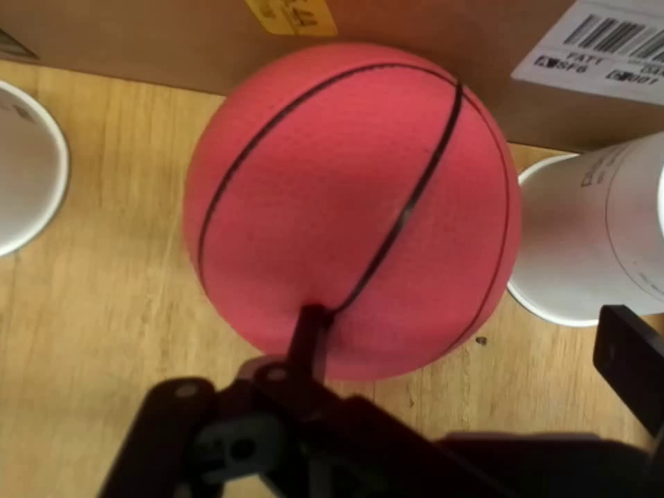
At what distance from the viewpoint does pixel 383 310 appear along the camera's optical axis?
147mm

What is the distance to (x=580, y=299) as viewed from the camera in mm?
201

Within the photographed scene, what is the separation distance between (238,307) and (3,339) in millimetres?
151

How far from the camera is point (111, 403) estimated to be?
24.4 cm

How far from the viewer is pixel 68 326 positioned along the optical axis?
0.807 feet

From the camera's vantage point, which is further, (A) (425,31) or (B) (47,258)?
(B) (47,258)

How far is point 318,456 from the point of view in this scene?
3.71 inches

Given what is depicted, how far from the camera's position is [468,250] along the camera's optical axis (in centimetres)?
14.5

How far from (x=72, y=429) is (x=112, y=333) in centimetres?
4.6

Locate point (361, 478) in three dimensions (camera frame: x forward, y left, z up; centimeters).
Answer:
(8.2, -0.5, -3.7)

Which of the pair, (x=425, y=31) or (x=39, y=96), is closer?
(x=425, y=31)

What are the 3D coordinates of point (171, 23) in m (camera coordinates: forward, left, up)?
(0.181, 0.055, 0.078)

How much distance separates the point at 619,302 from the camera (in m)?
0.18

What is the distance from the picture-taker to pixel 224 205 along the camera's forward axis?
0.486 feet

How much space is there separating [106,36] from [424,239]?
0.15 meters

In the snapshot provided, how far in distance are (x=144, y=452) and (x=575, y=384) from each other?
22.7 cm

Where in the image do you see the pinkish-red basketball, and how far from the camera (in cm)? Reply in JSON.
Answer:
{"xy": [353, 200], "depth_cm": 14.0}

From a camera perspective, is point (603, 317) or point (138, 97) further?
point (138, 97)
